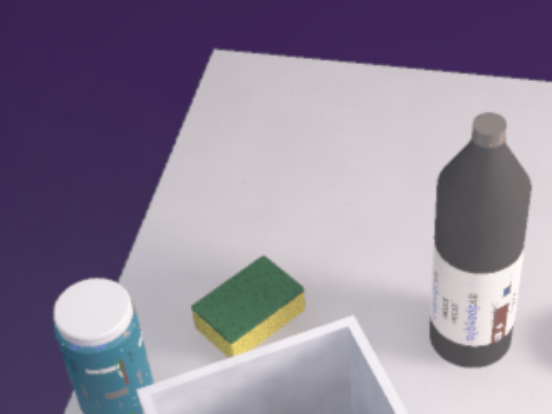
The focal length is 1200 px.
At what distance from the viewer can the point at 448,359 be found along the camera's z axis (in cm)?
127.6

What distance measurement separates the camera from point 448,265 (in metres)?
1.172

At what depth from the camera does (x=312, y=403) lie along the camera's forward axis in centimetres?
110.8

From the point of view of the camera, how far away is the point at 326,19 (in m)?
2.665

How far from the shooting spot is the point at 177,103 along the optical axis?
8.224ft

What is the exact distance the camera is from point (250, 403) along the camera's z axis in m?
1.072

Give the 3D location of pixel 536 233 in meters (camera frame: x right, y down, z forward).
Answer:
(0.301, 0.031, 1.397)

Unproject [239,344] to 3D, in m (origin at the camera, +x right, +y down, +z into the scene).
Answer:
(-0.040, 0.147, 1.281)

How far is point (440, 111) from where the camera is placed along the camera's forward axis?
61.05 inches

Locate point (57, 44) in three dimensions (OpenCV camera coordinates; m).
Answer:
(-0.484, -0.360, 2.668)

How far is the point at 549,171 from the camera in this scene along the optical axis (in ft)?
4.803

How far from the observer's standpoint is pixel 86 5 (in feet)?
9.050
